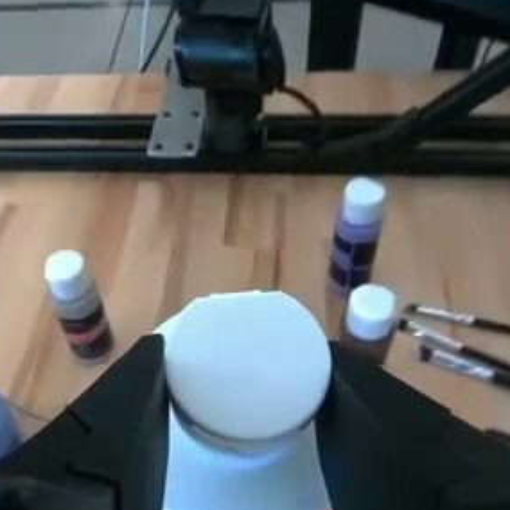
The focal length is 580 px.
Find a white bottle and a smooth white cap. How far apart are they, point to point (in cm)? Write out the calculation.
White bottle: at (246, 345), depth ~ 9.3 cm
Smooth white cap: at (363, 202), depth ~ 39.9 cm
Difference in the image plane ~ 12.4 cm
Depth difference = 39.9 - 9.3 = 30.6 cm
Straight-line distance = sqrt(difference in the image plane**2 + depth difference**2) = sqrt(12.4**2 + 30.6**2) = 33.0 cm
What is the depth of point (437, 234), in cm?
50.0
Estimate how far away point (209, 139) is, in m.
0.569
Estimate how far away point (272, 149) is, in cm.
56.8
